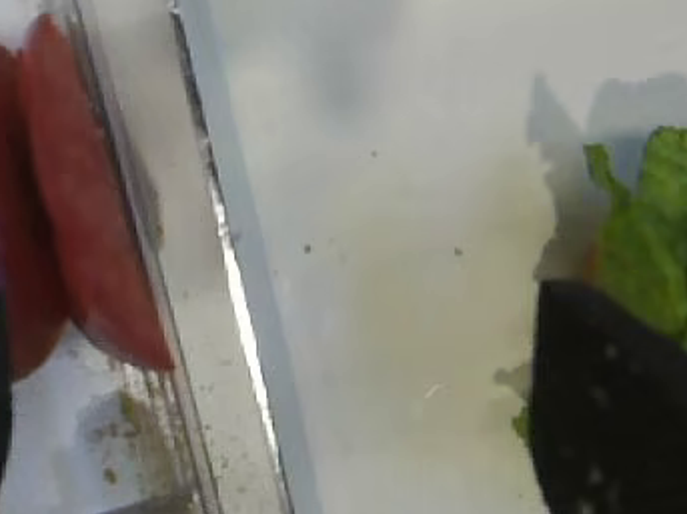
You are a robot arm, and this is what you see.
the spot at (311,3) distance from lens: 245 mm.
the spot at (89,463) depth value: 266 mm.
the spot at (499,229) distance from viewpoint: 269 mm.
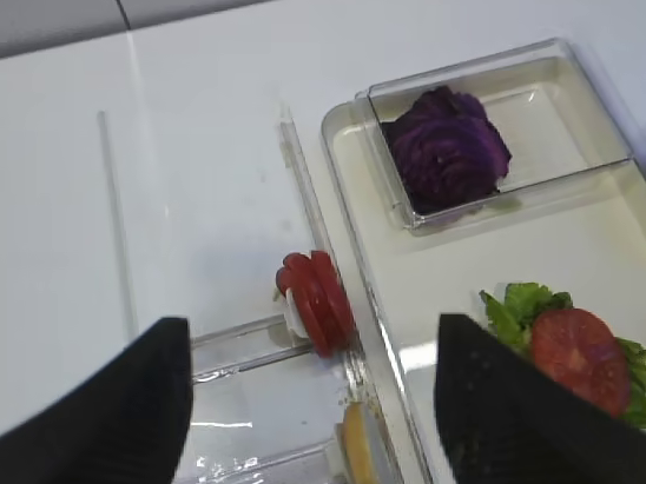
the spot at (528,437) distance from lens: 77 mm.
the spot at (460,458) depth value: 107 mm.
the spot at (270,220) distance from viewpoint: 515 mm.
